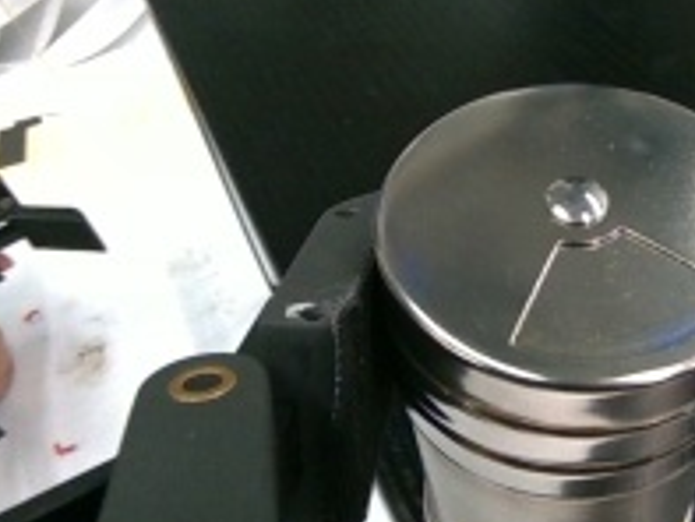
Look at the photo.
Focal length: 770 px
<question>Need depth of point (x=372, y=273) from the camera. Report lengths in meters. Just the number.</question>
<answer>0.085</answer>
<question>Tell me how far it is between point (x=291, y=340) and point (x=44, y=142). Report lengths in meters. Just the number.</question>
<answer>0.574</answer>
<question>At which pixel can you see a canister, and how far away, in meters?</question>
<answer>(x=583, y=350), 0.068 metres</answer>
